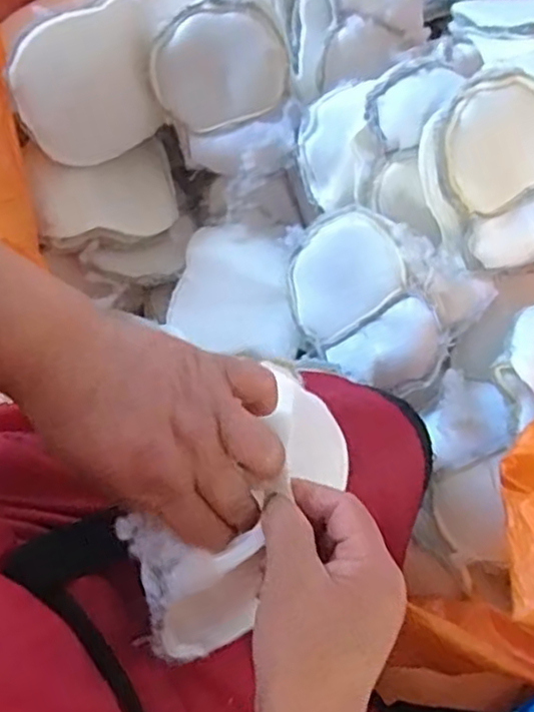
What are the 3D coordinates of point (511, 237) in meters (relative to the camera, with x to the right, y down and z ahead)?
(0.223, -0.108, 0.635)

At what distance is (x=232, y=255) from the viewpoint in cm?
73.9

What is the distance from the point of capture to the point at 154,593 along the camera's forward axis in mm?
347

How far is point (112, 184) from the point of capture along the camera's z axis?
0.731 metres

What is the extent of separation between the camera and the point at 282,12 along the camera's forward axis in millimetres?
760

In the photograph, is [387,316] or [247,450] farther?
[387,316]

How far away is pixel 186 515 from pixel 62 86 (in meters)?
0.484

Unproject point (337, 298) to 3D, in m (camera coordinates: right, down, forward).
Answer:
(0.068, -0.055, 0.671)

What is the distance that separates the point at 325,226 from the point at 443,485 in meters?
0.269

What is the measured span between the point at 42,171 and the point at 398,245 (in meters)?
0.361

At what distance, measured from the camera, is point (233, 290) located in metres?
0.741

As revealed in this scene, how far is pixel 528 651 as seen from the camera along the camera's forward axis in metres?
0.550

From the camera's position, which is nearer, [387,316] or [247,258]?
[387,316]

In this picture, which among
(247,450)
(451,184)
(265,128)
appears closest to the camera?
(247,450)

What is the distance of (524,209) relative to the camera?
2.065 feet

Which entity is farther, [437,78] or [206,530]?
[437,78]

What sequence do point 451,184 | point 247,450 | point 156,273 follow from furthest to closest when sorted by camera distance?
point 156,273 > point 451,184 > point 247,450

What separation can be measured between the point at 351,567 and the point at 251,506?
0.205 feet

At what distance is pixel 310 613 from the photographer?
30.7 centimetres

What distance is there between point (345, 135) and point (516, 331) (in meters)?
0.242

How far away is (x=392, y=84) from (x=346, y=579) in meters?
0.471

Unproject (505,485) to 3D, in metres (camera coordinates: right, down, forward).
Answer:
(0.198, 0.107, 0.574)

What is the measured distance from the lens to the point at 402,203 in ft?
2.181
